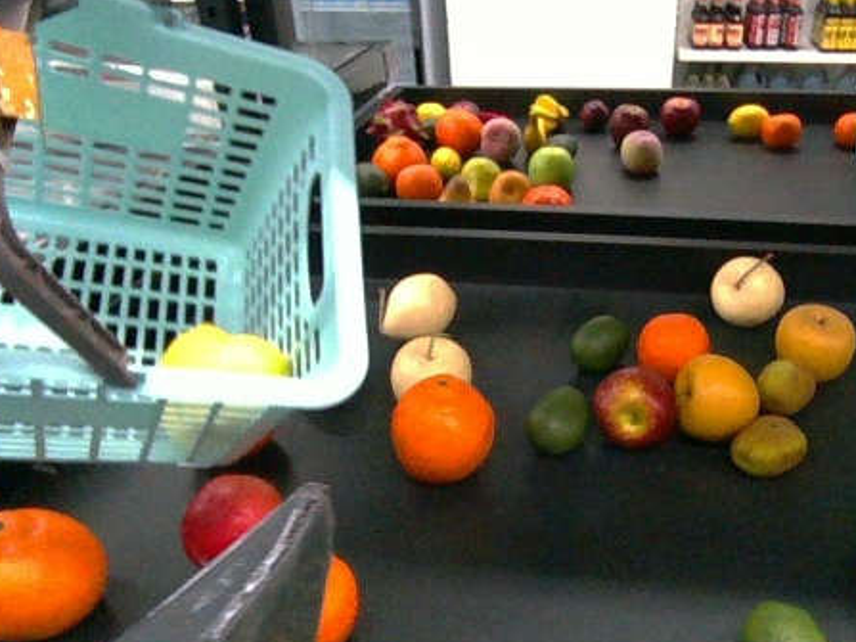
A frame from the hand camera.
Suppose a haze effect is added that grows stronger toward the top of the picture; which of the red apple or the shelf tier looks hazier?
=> the red apple
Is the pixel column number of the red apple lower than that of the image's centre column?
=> no
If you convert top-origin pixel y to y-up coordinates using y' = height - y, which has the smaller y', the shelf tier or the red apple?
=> the shelf tier
